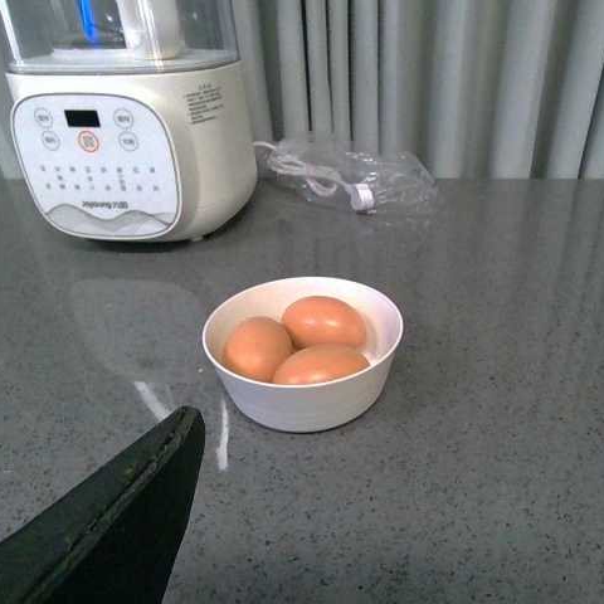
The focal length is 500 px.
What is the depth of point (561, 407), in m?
0.30
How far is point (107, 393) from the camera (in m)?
0.32
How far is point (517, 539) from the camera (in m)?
0.23
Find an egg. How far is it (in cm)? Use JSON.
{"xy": [318, 364], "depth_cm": 26.9}
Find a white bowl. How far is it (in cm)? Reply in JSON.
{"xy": [315, 408], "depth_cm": 26.2}
